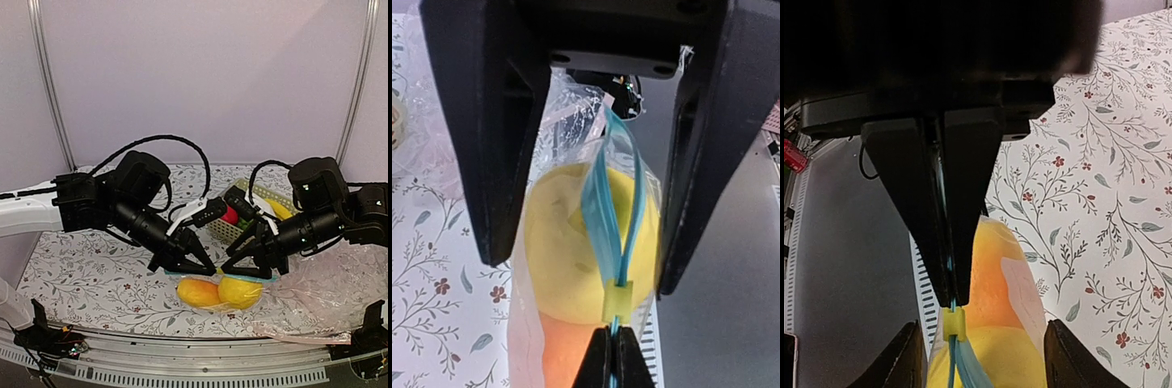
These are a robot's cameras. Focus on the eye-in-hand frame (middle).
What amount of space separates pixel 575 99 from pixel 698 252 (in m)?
0.297

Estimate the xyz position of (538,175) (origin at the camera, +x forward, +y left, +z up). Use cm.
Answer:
(40.2, 6.2, 2.4)

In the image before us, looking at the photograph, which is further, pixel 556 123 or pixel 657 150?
pixel 657 150

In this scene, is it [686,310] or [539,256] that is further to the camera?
[686,310]

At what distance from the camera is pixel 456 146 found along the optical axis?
7.1 centimetres

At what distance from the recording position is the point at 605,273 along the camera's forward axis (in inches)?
3.90

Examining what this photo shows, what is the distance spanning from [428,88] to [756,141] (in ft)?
2.142

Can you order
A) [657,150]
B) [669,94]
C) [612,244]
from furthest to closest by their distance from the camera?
[669,94] > [657,150] > [612,244]

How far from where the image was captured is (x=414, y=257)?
0.998 feet

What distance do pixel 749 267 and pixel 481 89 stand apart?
50.4 centimetres

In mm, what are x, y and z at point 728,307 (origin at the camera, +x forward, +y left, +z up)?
(399, -207, -171)

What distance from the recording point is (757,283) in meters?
0.436

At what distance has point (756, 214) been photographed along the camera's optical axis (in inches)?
20.01

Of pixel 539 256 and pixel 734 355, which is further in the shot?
pixel 734 355

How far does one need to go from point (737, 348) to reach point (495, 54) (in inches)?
18.36

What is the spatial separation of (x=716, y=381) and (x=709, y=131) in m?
0.415

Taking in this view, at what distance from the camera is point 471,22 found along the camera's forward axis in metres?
0.058

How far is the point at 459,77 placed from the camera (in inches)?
2.50

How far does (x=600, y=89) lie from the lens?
0.464 metres

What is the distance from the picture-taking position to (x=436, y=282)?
0.986 feet

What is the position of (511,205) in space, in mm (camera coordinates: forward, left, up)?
(93, 23, -4)

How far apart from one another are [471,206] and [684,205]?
0.177 ft

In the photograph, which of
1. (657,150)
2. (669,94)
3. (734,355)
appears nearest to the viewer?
(734,355)
